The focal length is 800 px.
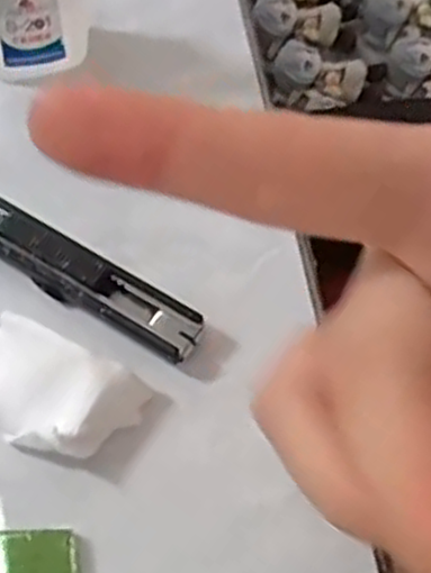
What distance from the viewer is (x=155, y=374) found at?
0.721 feet

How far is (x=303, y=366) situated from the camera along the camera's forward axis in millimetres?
156

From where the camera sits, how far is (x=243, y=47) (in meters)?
0.280

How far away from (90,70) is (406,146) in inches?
6.15

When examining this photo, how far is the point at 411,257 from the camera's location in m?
0.148

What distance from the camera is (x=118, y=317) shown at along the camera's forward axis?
219mm

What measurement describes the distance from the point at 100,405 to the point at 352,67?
0.332m

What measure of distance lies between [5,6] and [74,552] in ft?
0.527

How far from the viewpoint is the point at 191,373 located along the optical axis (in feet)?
0.728

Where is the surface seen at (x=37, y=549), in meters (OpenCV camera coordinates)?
(-0.045, 0.067, 0.193)

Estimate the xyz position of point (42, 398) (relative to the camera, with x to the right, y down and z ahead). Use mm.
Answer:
(-46, 29, 206)

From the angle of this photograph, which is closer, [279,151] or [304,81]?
[279,151]

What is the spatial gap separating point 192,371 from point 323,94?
28.5 centimetres

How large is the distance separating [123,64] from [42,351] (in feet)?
0.368

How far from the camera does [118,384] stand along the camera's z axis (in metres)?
0.207

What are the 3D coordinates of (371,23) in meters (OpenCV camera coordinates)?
(0.089, -0.150, 0.502)

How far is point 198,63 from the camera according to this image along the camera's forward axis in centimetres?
27.6

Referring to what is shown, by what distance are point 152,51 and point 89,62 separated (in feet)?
0.070

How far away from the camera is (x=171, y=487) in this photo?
0.205m
